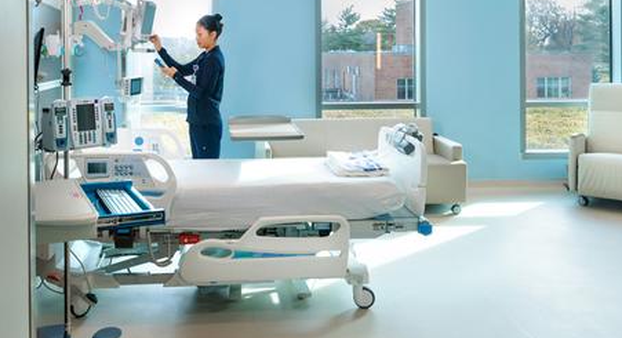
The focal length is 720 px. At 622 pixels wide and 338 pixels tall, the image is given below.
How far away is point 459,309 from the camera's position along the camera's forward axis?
13.3 ft

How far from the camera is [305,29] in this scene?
7151 mm

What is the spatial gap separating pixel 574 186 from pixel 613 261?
2.04 metres

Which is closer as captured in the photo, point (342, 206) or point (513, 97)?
point (342, 206)

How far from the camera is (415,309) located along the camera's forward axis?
404cm

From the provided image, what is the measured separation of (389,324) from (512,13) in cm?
469

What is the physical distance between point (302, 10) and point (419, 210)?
365cm

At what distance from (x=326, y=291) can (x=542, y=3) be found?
15.5 ft

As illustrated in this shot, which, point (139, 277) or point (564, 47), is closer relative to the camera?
point (139, 277)

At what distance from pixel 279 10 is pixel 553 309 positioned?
411 cm

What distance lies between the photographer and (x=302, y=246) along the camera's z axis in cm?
375

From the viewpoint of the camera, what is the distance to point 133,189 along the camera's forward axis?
3.56 metres

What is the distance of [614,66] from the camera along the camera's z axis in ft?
25.9

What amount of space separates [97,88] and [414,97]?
10.7 feet

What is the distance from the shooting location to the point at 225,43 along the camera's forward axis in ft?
23.0

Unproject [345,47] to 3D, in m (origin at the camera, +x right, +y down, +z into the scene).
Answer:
(0.34, -1.24, 7.37)

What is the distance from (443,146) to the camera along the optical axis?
6807mm

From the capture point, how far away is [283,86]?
23.5 feet

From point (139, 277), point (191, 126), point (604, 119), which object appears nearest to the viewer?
point (139, 277)

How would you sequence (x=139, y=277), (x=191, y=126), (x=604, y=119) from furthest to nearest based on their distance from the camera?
(x=604, y=119)
(x=191, y=126)
(x=139, y=277)

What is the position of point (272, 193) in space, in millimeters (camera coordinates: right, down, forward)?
(-208, 131, 3819)

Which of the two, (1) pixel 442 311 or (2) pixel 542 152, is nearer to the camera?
(1) pixel 442 311

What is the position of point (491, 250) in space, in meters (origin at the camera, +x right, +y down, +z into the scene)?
(1.28, 0.58, 5.32)
